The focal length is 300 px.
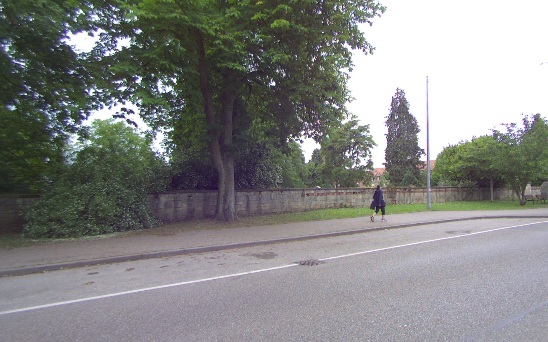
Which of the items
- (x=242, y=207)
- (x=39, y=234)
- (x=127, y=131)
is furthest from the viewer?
(x=127, y=131)

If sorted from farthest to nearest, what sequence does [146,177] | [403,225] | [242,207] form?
[242,207], [146,177], [403,225]

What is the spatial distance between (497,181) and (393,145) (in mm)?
25122

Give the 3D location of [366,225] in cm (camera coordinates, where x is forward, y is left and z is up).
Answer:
(1116, -352, -200)

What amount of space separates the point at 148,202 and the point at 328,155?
167 feet

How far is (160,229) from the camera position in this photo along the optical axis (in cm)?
1027

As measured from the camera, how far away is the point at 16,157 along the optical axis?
14.1 metres

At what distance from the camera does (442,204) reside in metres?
19.6

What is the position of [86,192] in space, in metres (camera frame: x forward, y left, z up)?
(9.74, 6.00, -0.66)

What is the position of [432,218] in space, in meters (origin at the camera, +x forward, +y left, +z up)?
(13.42, -7.27, -2.10)

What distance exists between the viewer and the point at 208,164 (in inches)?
587

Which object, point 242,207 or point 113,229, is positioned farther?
point 242,207

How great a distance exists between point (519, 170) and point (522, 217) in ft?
29.8

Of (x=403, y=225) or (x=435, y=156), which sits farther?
(x=435, y=156)

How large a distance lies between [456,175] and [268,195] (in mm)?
23424

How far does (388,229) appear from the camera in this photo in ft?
35.1

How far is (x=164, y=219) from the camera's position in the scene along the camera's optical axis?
13.1 metres

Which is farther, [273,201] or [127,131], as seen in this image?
[127,131]

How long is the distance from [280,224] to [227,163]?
3.60 metres

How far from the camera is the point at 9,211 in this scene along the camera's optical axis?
1089 cm

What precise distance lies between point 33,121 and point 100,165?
6476 mm

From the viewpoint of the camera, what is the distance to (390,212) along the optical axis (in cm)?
1561

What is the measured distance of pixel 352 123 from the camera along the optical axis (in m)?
57.2
